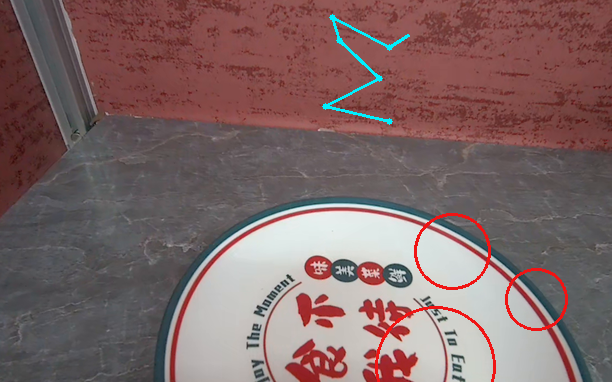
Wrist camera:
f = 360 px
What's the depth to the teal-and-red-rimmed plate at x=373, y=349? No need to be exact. The depth is 185 mm.
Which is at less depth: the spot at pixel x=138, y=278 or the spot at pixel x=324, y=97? The spot at pixel x=138, y=278 sits closer.
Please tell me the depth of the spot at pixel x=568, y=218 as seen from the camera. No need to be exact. Approximately 335 mm.
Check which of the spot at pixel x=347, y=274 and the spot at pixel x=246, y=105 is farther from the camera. Farther: the spot at pixel x=246, y=105
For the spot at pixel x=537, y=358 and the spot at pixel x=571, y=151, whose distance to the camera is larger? The spot at pixel x=571, y=151, by depth.
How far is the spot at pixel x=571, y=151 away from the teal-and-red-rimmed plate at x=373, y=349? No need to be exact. That's roughly 386 mm.
